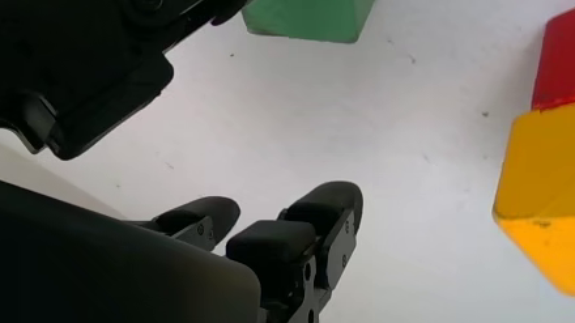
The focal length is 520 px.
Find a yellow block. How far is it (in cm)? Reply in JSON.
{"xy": [558, 207], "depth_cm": 15.1}
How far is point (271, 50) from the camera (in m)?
0.298
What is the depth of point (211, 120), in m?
0.397
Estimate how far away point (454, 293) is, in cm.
43.5
